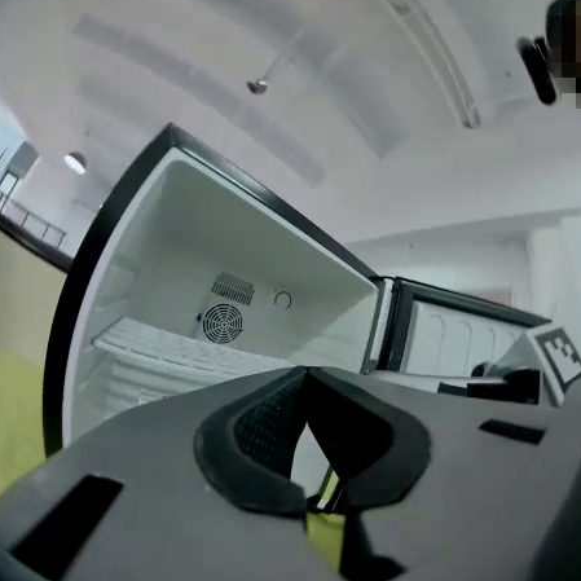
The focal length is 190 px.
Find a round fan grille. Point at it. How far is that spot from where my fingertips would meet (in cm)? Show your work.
Where the fingertips would meet: at (321, 359), depth ≈ 11.0 cm
Round fan grille: at (221, 321), depth ≈ 36.4 cm
Forward = object depth - fingertip depth = 36.4 - 11.0 = 25.4 cm
Right of the fingertips ≈ -18.0 cm
Down from the fingertips ≈ 5.0 cm
Distance = sqrt(forward^2 + right^2 + down^2) = sqrt(25.4^2 + (-18.0)^2 + 5.0^2) = 31.5 cm
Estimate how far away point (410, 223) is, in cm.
174.1
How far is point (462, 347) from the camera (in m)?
0.283
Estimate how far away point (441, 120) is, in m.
1.690
